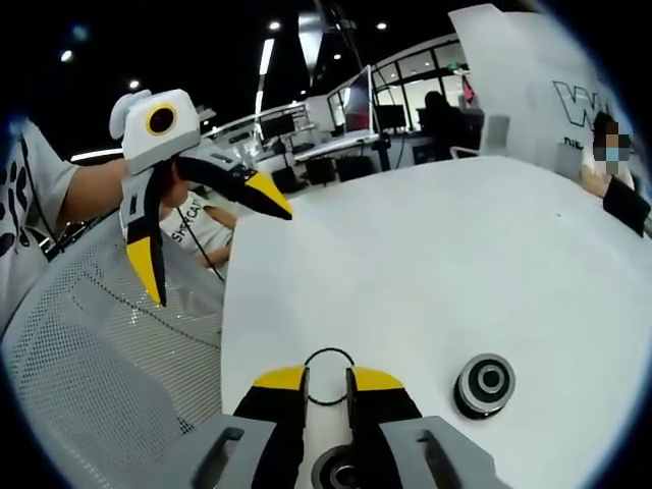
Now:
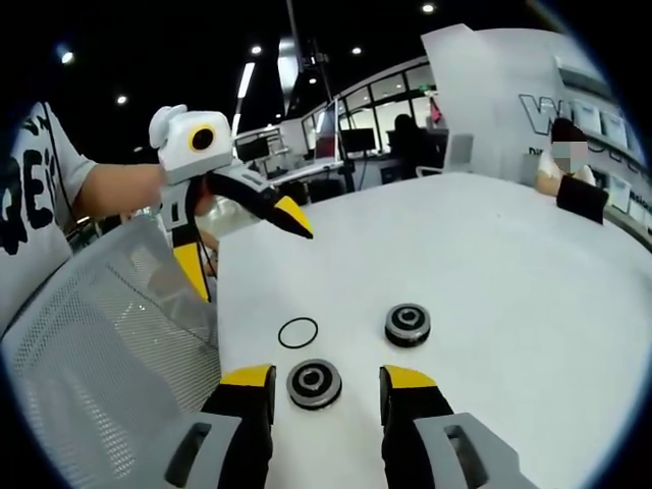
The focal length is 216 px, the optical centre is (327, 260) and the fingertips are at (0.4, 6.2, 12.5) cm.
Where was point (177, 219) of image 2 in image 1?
[135, 212]
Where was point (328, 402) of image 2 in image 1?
out of view
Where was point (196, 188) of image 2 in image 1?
[164, 175]
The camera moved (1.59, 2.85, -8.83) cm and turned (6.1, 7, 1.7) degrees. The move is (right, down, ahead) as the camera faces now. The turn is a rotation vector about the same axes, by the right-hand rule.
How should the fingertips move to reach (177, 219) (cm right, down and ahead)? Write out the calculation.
Match in image 1: (135, 212)
Lens distortion: too large to triangulate
Estimated depth ≈ 15.5 cm
Right of the camera ≈ -13.2 cm
Down from the camera ≈ -3.7 cm
From the fingertips = (right, down, depth) - fingertips = (-13.2, -3.7, 15.5) - (0.4, 6.2, 12.5) = (-13.6, -9.9, 3.0) cm
Would the fingertips close on that exact spot? no
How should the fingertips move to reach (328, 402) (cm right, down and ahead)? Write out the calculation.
Match in image 1: out of view, so can't triangulate
Estimated depth ≈ 13.5 cm
Right of the camera ≈ 0.1 cm
Down from the camera ≈ 10.5 cm
From the fingertips = (right, down, depth) - fingertips = (0.1, 10.5, 13.5) - (0.4, 6.2, 12.5) = (-0.3, 4.3, 1.0) cm
Would the fingertips close on that exact spot? no
